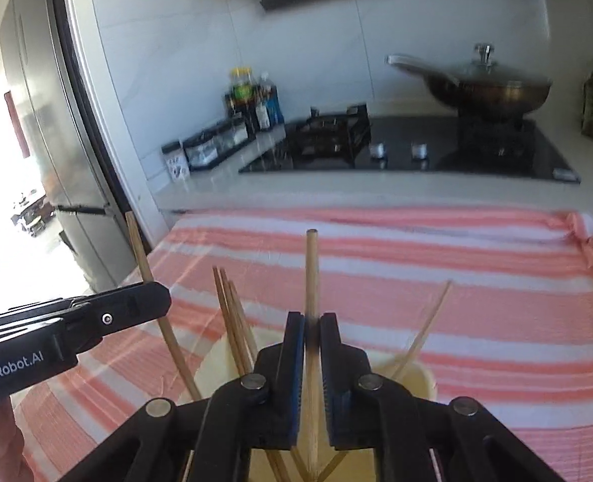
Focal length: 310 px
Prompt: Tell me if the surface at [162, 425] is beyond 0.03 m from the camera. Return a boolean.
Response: True

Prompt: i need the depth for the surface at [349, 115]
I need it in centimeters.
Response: About 76.7 cm

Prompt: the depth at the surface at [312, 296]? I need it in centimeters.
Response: About 14.0 cm

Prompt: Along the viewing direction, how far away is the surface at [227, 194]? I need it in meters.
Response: About 0.644 m

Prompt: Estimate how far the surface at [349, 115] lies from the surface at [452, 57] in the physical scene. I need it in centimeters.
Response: About 40.1 cm

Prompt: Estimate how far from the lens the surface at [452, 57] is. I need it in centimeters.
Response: About 73.1 cm

